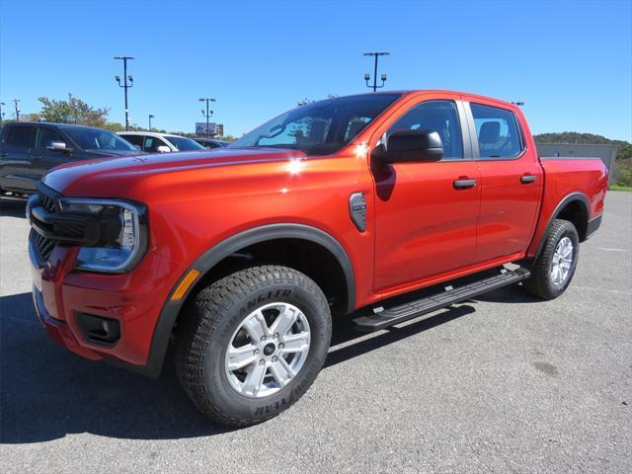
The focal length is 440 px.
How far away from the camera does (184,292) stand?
78.9 inches

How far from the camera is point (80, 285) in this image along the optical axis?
1.97 metres

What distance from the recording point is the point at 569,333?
3.65 metres

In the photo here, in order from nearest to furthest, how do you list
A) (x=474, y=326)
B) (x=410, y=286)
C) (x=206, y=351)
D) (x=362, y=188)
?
(x=206, y=351) < (x=362, y=188) < (x=410, y=286) < (x=474, y=326)

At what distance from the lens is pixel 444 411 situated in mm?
2494

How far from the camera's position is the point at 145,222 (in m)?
1.90

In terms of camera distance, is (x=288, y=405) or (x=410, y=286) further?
(x=410, y=286)

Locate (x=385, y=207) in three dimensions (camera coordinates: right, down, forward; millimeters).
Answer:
(421, -176, 2682)

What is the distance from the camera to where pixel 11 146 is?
8352 mm

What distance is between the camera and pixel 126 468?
2008mm

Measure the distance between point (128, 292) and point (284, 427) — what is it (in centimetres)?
108

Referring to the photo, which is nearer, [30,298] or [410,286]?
[410,286]

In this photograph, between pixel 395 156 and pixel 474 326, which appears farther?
pixel 474 326

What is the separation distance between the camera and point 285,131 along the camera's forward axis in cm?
334

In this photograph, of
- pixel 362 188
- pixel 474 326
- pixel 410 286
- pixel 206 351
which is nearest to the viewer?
pixel 206 351

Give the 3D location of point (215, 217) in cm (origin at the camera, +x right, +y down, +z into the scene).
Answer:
(-46, -9, 204)

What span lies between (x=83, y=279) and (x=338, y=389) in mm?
1559

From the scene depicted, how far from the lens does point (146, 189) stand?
6.34 feet

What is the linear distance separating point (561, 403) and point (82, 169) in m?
2.98

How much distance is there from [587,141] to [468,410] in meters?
67.5

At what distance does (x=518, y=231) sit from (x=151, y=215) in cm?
315

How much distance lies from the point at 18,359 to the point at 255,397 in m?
1.80

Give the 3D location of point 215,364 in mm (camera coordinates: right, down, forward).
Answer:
(-478, 609, 2113)
